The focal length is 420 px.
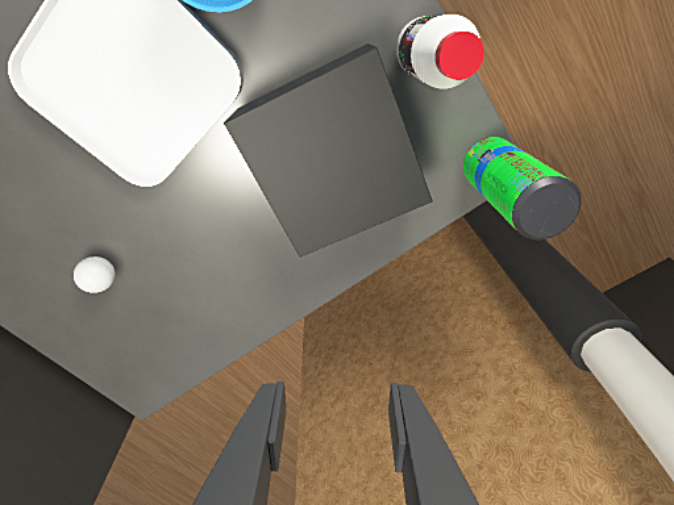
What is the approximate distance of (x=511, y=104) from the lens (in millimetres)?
1323

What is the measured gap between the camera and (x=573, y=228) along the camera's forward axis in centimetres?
154.4

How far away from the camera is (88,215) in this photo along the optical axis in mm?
449

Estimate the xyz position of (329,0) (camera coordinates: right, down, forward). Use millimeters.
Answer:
(-6, -219, 363)

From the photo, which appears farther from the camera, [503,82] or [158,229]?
[503,82]

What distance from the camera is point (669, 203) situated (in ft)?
4.954

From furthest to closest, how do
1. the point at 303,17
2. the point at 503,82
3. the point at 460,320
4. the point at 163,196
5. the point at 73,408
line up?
1. the point at 503,82
2. the point at 460,320
3. the point at 73,408
4. the point at 163,196
5. the point at 303,17

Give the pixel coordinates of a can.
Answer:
(521, 188)

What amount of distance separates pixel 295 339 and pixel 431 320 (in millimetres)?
931

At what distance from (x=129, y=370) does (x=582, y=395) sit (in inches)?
25.06

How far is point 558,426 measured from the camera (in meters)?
0.596

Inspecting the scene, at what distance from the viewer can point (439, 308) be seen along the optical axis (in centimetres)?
93.6

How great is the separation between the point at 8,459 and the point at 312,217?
18.33 inches

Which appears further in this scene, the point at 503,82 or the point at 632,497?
the point at 503,82

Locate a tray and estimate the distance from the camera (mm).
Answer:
(127,79), 384 mm

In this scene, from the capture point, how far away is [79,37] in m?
0.366

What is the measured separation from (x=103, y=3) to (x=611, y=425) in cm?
74.4

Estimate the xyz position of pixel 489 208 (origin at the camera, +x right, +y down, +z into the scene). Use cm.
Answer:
(31.3, -9.1, 86.0)

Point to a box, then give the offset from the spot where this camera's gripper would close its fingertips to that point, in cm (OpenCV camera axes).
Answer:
(331, 151), offset (-0.5, -13.2, 22.0)

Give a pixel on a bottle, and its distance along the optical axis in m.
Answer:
(440,50), 0.280 m

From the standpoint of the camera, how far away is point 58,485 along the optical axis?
0.516 m

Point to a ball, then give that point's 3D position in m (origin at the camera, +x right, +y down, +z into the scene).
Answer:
[94, 274], at (-0.258, 0.023, 0.444)
